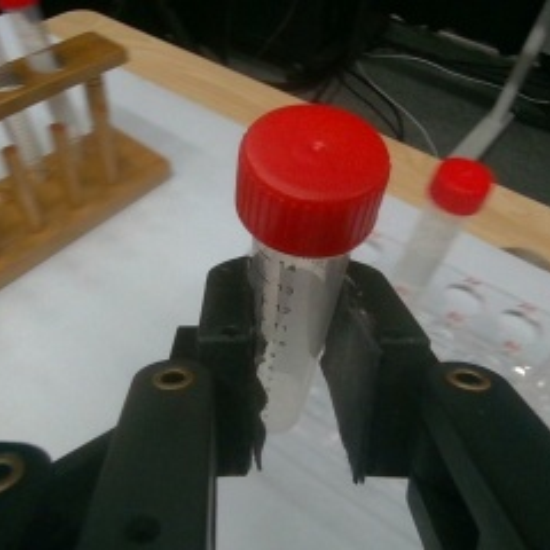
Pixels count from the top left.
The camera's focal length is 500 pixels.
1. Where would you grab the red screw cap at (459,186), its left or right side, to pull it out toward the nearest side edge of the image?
Right
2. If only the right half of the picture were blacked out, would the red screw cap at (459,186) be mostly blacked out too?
Yes
